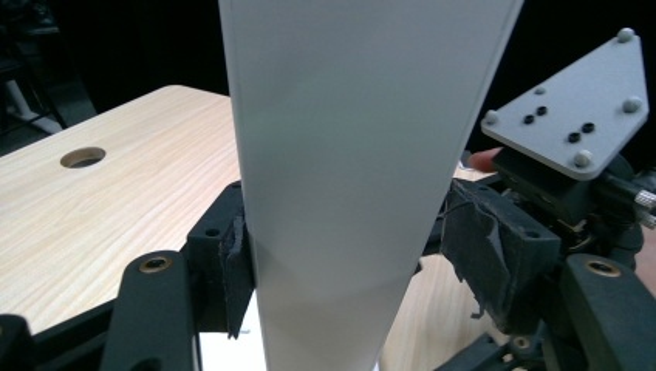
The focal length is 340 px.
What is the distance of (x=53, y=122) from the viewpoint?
1474 millimetres

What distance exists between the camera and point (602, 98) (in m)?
0.136

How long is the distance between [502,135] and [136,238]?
322 mm

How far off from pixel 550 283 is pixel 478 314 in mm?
242

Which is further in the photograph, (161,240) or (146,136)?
(146,136)

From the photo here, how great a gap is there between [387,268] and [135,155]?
442mm

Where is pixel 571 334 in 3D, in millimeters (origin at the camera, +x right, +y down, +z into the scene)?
(45, 28, 61)

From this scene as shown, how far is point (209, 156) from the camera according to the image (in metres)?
0.442

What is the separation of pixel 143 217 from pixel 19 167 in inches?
7.56

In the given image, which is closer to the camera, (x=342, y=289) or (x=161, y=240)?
(x=342, y=289)

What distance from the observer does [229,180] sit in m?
0.404

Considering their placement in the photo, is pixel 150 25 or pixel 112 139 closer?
pixel 112 139

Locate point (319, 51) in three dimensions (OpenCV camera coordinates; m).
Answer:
(-0.001, -0.021, 0.053)

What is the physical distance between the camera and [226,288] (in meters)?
0.073

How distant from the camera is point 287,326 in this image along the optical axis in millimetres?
103

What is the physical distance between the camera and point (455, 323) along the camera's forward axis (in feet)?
0.896

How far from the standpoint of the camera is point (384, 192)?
7.2 centimetres

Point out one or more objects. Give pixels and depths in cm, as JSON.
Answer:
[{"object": "stem", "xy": [341, 192], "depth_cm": 7.1}]
